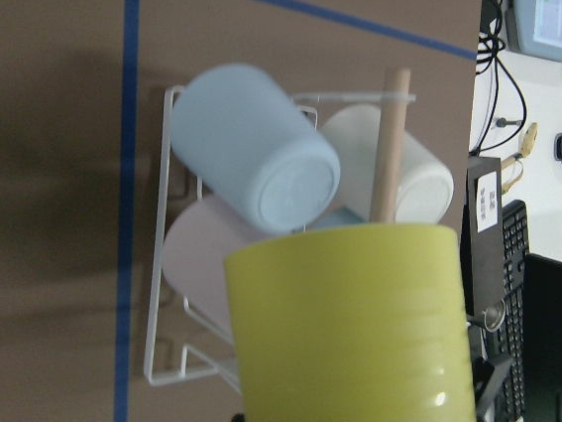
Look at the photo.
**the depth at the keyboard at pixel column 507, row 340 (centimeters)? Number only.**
83.5

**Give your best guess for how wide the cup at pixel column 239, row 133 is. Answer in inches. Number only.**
2.5

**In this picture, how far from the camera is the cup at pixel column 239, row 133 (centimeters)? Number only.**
23.3

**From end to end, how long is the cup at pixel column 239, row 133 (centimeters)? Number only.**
10.2

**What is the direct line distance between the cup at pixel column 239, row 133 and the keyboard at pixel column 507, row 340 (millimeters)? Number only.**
780

